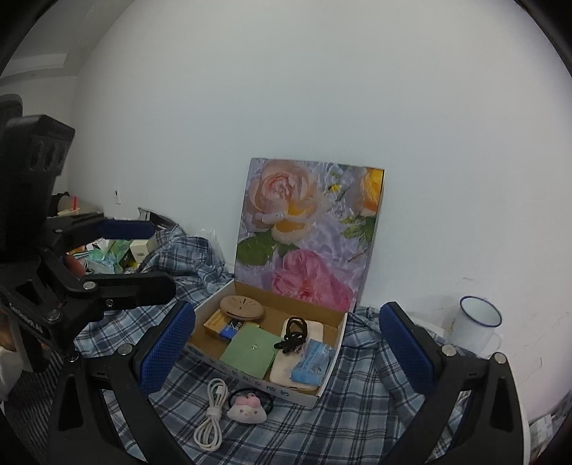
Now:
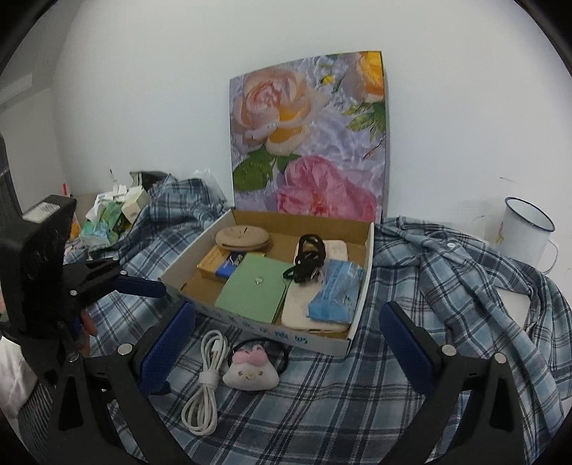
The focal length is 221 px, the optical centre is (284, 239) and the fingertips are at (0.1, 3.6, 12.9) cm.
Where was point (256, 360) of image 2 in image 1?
[253, 403]
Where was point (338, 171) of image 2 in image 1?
[326, 267]
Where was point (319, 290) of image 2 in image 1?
[299, 361]
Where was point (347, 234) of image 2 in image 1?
[325, 318]
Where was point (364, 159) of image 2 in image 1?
[349, 261]
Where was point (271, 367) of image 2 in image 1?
[262, 409]
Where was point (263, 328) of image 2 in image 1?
[258, 382]
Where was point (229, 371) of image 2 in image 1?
[232, 409]
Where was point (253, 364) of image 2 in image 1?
[250, 405]
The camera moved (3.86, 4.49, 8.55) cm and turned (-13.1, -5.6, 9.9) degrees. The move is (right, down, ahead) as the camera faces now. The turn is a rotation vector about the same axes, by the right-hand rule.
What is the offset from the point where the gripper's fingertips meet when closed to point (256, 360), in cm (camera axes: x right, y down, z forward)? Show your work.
Same point in image 1: (253, 403)
Lens distortion: noticeable, but triangulation still works here
Without the rotation = (253, 403) rotated by (13.1, 5.6, -9.9) degrees = (298, 336)
Parallax in x = 298 - 256 = 42 px
Pixels from centre = 298 - 284 = 14 px
Depth = (focal length · move right - pixels from centre · move ahead) / parallax = (221 · 3.86 - 14 · 8.55) / 42 = (853.06 - 119.7) / 42 = 733.36 / 42 = 17.5 cm
Right of the camera ≈ -2.5 cm
Down from the camera ≈ 10.8 cm
From the fingertips = (right, down, depth) - fingertips = (-2.5, 10.8, 17.5) - (0.1, 3.6, 12.9) = (-2.6, 7.2, 4.6) cm
Between the fingers? no
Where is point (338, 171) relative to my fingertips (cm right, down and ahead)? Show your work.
Same point in image 1: (326, 267)
Lens distortion: too large to triangulate
Depth by eye ≈ 31.8 cm
Right of the camera ≈ 8.1 cm
Down from the camera ≈ -10.3 cm
From the fingertips = (right, down, depth) - fingertips = (8.1, -10.3, 31.8) - (0.1, 3.6, 12.9) = (8.0, -13.9, 18.9) cm
Between the fingers? no
